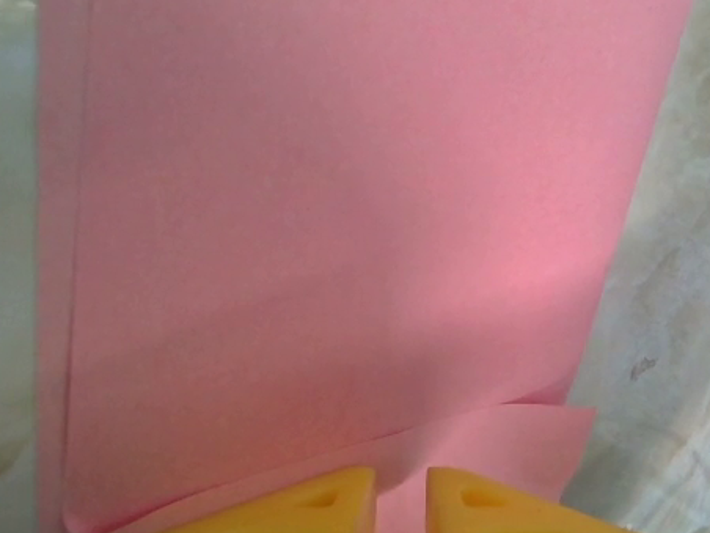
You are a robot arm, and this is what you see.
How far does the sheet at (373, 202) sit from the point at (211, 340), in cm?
Somewhere around 2.5 cm.
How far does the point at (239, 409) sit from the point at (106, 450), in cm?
Somewhere around 1.5 cm.
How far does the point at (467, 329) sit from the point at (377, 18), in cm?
Somewhere around 4.9 cm.
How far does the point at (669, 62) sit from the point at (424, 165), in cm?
Somewhere around 6.0 cm.
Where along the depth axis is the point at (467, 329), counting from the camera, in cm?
Roughly 9.7 cm from the viewpoint.
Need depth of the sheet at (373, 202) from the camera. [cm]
Somewhere near 7.6 cm.
